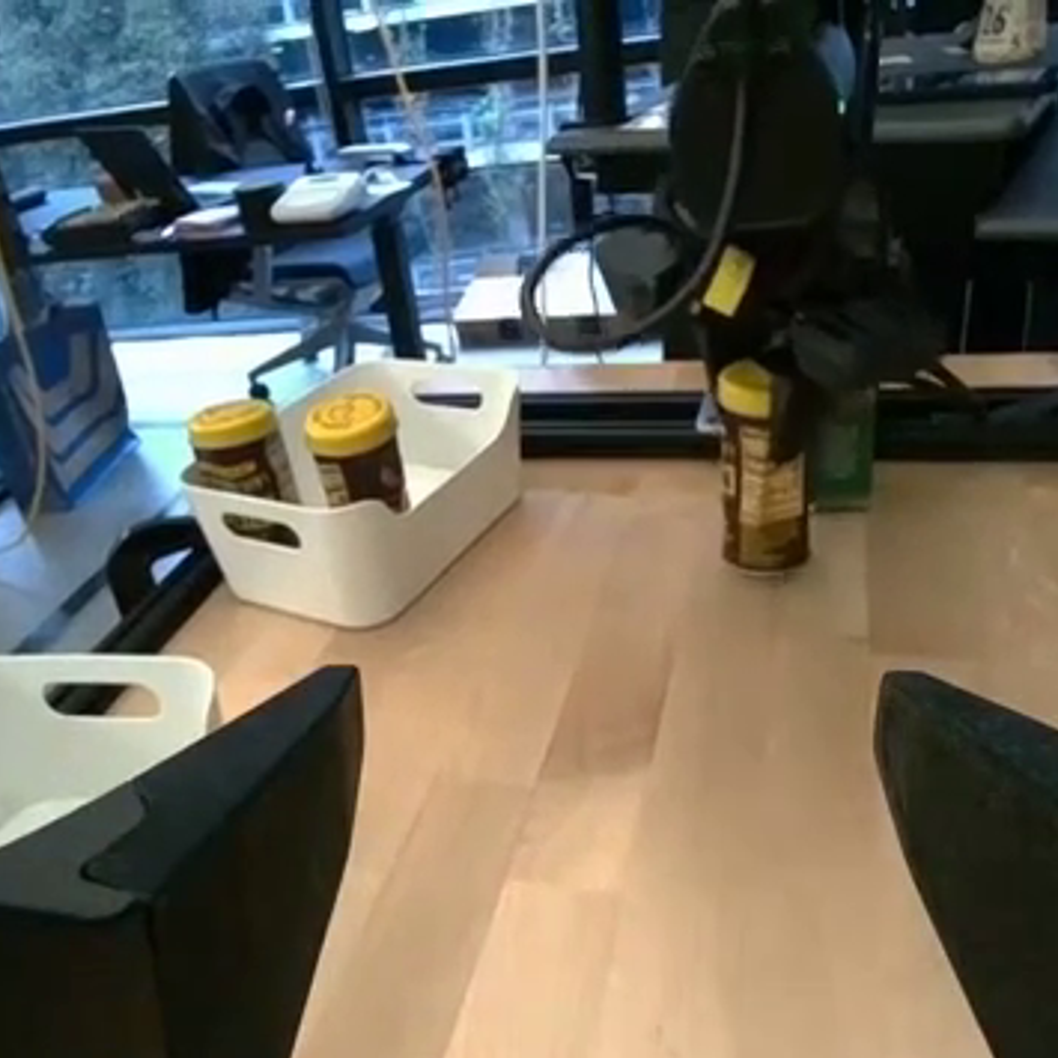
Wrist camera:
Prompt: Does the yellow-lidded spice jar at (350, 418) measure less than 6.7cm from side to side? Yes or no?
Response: yes

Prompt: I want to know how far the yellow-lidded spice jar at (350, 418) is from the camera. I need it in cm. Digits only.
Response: 51.1

